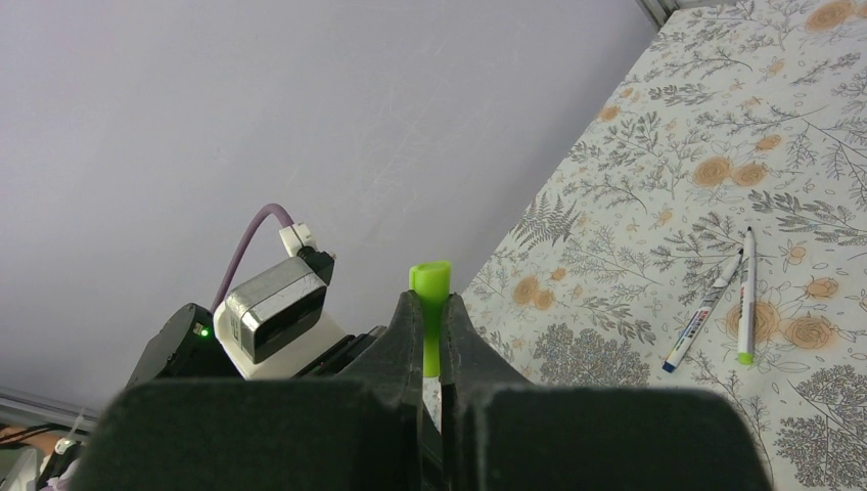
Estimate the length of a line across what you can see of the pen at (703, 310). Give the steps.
True size ~ 13.6 cm
Edges: (666, 370), (742, 249)
Size in the image = sqrt((742 - 666)**2 + (370 - 249)**2) = 143 px
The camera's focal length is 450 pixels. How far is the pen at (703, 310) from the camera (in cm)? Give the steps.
Depth = focal length * true size / size in the image = 450 * 13.6 / 143 = 42.8 cm
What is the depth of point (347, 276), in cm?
70.6
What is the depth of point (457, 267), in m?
0.764
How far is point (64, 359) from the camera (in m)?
0.614
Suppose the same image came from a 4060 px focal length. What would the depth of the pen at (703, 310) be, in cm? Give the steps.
Depth = focal length * true size / size in the image = 4060 * 13.6 / 143 = 386.1 cm
